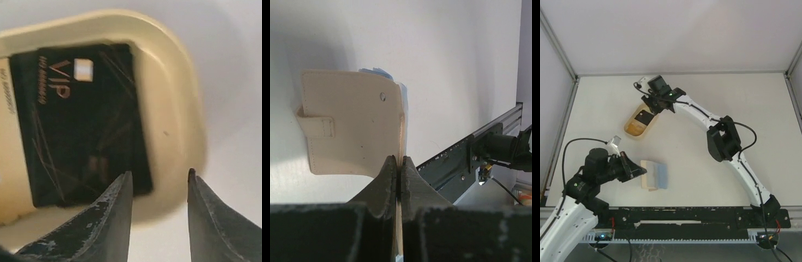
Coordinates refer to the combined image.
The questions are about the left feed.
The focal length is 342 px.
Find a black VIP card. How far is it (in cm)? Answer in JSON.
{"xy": [82, 121], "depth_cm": 18.8}
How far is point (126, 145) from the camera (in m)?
0.191
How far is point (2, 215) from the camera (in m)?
0.188
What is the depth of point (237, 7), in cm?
19.7
